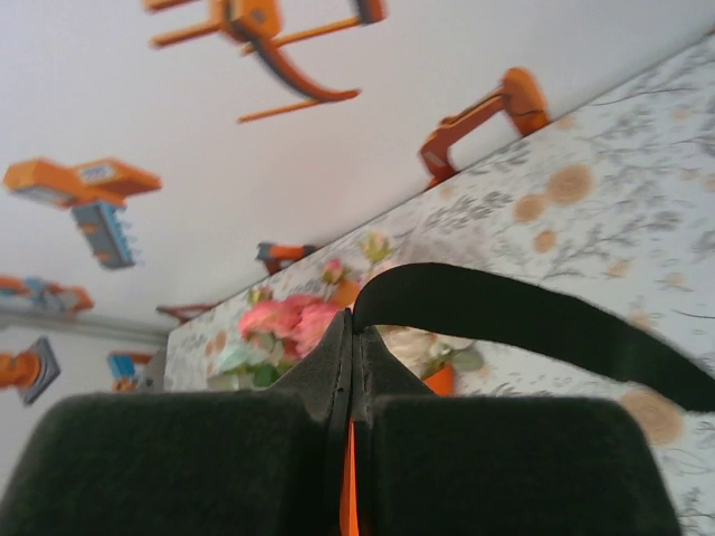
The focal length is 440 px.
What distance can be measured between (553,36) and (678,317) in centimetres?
23.9

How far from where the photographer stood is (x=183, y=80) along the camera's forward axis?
1.235 ft

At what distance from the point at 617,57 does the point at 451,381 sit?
32.5cm

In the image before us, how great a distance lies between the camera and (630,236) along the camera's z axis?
1.158 feet

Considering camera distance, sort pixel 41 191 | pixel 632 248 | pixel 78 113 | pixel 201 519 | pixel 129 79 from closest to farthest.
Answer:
pixel 201 519, pixel 632 248, pixel 129 79, pixel 78 113, pixel 41 191

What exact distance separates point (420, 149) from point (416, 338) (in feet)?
0.666

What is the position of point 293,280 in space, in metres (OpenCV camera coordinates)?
(-0.101, 0.022, 0.669)

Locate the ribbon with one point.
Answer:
(525,318)

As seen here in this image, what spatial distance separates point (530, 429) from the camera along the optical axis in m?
0.033

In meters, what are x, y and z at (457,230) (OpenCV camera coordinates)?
(0.106, -0.039, 0.475)

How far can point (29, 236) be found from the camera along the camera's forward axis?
1.963 feet

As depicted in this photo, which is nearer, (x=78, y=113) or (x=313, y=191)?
(x=78, y=113)

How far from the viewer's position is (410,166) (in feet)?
1.644

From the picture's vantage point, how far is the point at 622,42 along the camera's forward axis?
362 mm

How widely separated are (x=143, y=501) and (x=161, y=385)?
3.399 ft

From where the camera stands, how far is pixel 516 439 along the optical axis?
0.032 m

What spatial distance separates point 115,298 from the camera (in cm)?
81.4

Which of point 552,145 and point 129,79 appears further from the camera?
point 552,145
